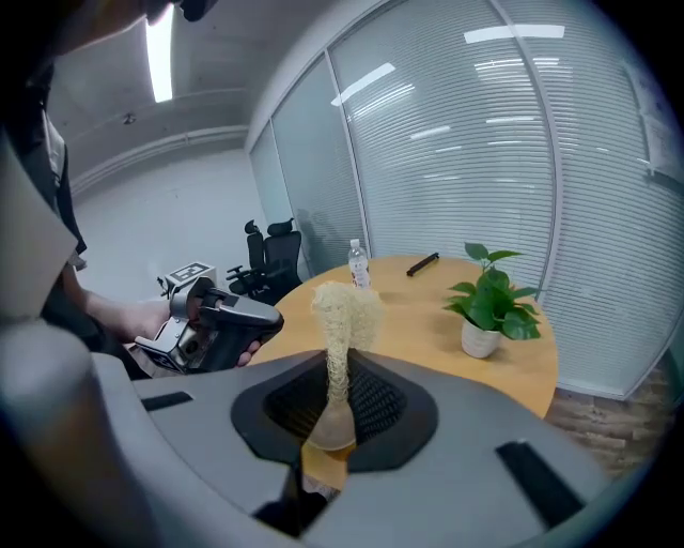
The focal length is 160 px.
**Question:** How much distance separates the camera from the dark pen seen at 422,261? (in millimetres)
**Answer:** 740 mm.

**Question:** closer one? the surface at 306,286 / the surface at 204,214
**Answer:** The surface at 306,286.

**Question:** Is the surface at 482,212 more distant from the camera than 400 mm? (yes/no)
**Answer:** Yes.

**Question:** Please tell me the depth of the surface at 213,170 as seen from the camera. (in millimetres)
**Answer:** 1933 mm.

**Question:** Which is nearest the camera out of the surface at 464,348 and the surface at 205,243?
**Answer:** The surface at 464,348.

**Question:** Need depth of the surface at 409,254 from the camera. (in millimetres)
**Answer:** 1020 mm.

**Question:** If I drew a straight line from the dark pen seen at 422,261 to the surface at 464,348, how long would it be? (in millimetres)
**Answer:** 510 mm.

